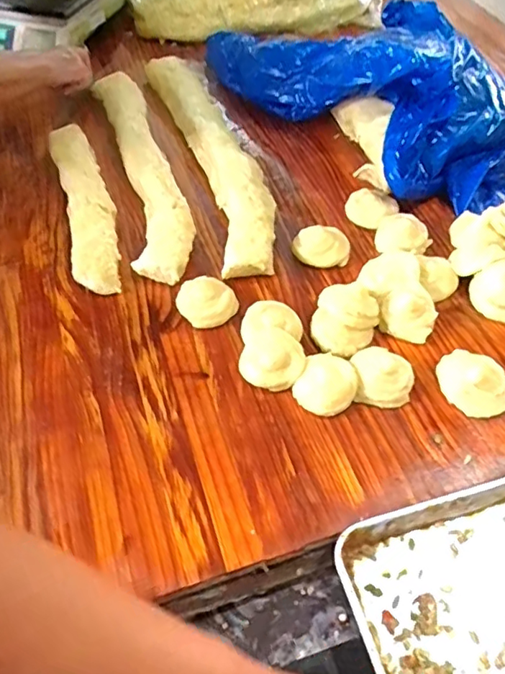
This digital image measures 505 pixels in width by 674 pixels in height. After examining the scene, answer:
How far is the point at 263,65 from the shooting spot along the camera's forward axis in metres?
1.100

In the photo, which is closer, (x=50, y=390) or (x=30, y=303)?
(x=50, y=390)

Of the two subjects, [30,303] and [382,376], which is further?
[30,303]

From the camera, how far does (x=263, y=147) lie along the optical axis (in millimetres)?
1031

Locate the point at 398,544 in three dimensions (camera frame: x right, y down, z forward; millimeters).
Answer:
(162, 229, 599)

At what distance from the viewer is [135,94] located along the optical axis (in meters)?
1.115

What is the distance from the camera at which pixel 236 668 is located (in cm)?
28.1

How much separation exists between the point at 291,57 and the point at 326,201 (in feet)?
1.104

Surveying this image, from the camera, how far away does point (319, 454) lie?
2.087ft

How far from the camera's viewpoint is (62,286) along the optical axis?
80.3 cm

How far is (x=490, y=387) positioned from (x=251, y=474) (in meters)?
0.308

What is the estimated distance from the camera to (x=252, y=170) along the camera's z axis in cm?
88.2

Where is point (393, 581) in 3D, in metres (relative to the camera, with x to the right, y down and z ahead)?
(0.150, 0.260, 0.575)

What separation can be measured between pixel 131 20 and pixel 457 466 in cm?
123.9

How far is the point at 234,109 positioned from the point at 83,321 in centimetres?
61.5

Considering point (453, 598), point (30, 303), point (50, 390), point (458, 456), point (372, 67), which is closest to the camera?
point (453, 598)

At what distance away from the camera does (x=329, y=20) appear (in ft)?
4.231

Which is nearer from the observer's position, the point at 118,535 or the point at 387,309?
the point at 118,535

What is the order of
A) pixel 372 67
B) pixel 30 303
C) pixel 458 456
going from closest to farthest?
pixel 458 456
pixel 30 303
pixel 372 67

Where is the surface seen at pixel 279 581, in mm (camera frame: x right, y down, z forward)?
(29, 262, 580)

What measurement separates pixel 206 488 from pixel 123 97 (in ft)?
2.709

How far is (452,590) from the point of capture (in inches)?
22.47

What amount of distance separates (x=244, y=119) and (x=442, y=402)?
2.356 ft
